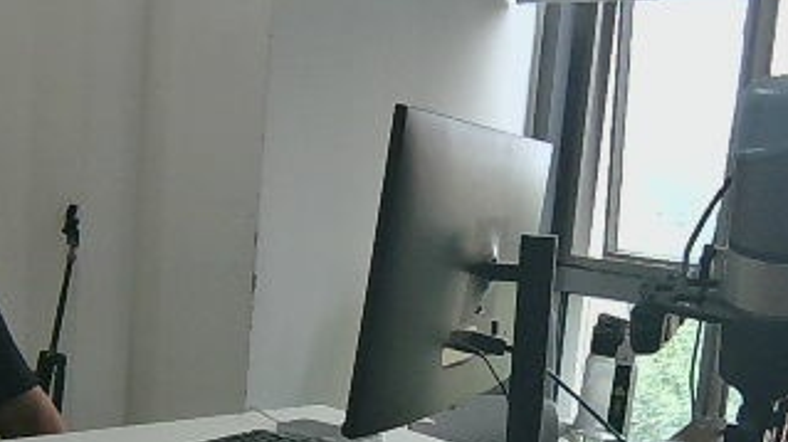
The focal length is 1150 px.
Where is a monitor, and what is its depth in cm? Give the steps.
Location: (465, 183)
Edges: (427, 416), (475, 124)
Span in pixels = √((475 - 427)² + (416 - 124)²) = 296 px
Real span ≈ 31.4 cm
Distance = focal length · real span / span in pixels = 1150 · 31.4 / 296 = 122.0 cm
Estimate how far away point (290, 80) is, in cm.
244.6
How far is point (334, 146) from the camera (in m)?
2.588
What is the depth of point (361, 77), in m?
2.609
